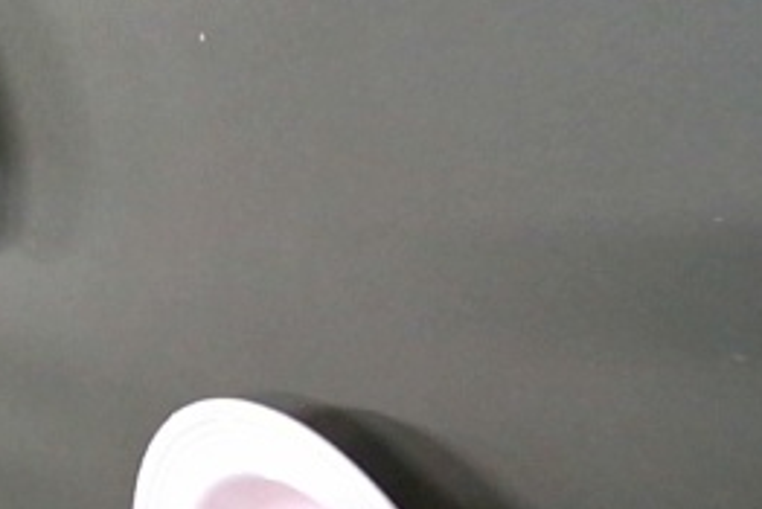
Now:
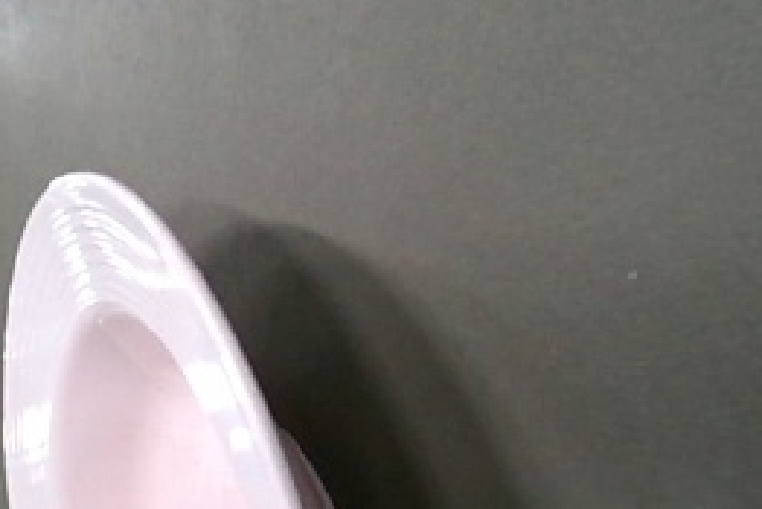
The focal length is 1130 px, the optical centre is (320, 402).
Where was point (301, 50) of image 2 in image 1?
[358, 314]
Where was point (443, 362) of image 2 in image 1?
[487, 484]
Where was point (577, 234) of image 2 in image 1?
[559, 420]
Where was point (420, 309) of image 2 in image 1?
[467, 457]
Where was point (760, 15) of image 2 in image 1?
[636, 332]
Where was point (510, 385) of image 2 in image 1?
[531, 493]
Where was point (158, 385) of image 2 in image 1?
out of view
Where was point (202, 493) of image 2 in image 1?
out of view
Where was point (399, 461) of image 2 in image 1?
out of view
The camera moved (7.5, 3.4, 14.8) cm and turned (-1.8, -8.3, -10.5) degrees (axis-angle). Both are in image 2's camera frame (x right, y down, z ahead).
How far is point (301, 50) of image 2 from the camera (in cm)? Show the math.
In image 1: (358, 314)
Lens distortion: small
Without the rotation = (358, 314) rotated by (1.8, 8.3, 10.5) degrees = (542, 300)
Shift in y = 300 - 50 = 250 px
Pixels from centre = 300 - 402 = -102 px
Depth = (focal length * move down - pixels from centre * move ahead) / shift = (1130 * 3.4 - (-102) * 14.8) / 250 = (3842 - (-1509.6)) / 250 = 5351.6 / 250 = 21.4 cm
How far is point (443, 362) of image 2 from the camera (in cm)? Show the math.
In image 1: (487, 484)
Lens distortion: small
Without the rotation = (487, 484) rotated by (1.8, 8.3, 10.5) degrees = (642, 496)
Shift in x = 642 - 443 = 199 px
Pixels from centre = 642 - 320 = 322 px
Depth = (focal length * move right - pixels from centre * move ahead) / shift = (1130 * 7.5 - 322 * 14.8) / 199 = (8475 - 4765.6) / 199 = 3709.4 / 199 = 18.6 cm
